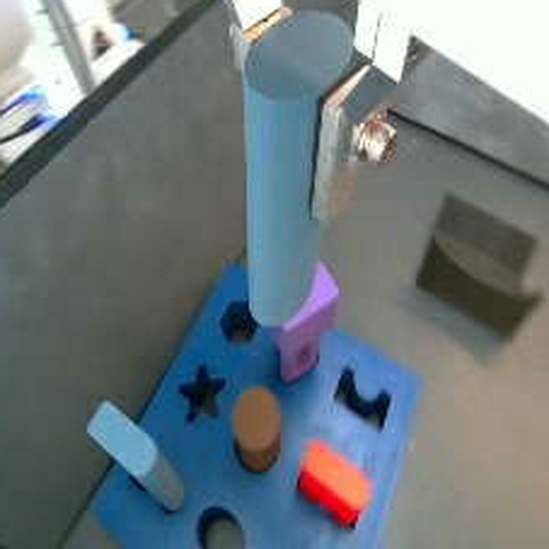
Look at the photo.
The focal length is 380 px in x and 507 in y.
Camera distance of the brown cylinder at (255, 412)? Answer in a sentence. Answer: The brown cylinder at (255, 412) appears at a camera distance of 0.317 m.
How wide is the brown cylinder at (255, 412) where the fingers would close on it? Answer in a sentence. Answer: The brown cylinder at (255, 412) is roughly 0.038 m across.
